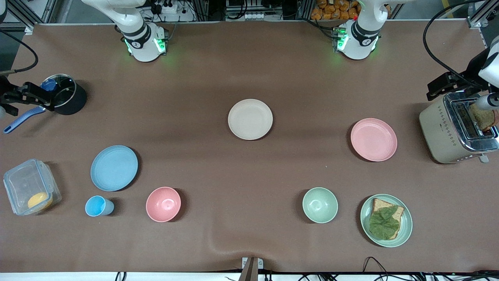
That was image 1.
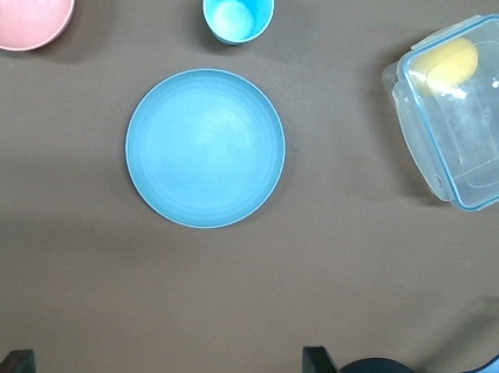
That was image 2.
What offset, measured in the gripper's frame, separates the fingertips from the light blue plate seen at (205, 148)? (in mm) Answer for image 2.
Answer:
In the end effector's own frame, reaching the light blue plate seen at (205, 148) takes a move of 21 millimeters to the right, 63 millimeters up and 432 millimeters forward.
